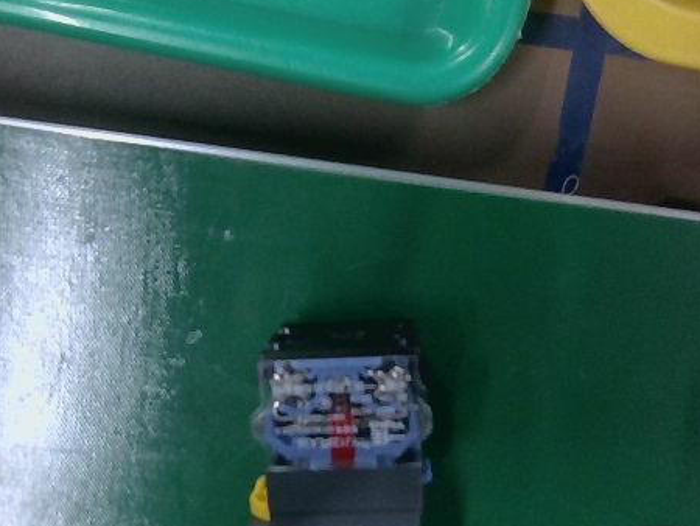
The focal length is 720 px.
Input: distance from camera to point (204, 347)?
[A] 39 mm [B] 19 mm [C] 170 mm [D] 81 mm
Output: C
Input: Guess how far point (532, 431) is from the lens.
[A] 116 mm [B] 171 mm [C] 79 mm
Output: B
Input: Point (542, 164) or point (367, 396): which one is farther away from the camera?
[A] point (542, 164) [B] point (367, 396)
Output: A
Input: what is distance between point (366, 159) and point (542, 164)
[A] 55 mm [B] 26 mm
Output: A
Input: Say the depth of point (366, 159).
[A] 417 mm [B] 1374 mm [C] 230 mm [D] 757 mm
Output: C
